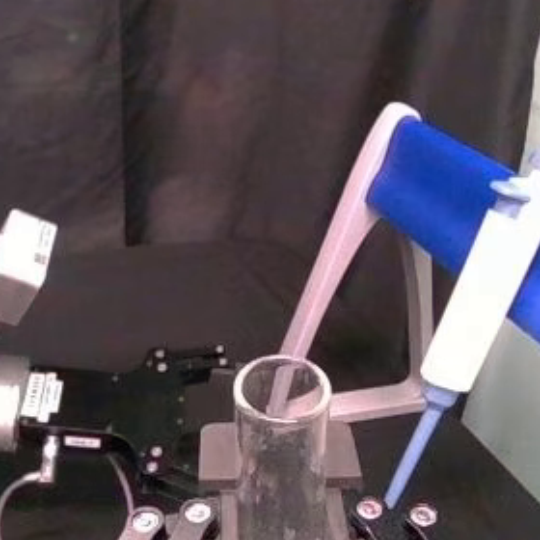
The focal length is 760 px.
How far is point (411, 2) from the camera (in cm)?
87.3
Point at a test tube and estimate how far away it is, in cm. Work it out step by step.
Location: (282, 432)
Opposite edges: (238, 478), (324, 478)
Size in pixels = 324 − 238 = 86 px
Real size ≈ 1.6 cm
Depth = focal length × real size / size in pixels = 760 × 1.6 / 86 = 14.1 cm
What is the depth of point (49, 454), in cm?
43.6
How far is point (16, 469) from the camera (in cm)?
55.9
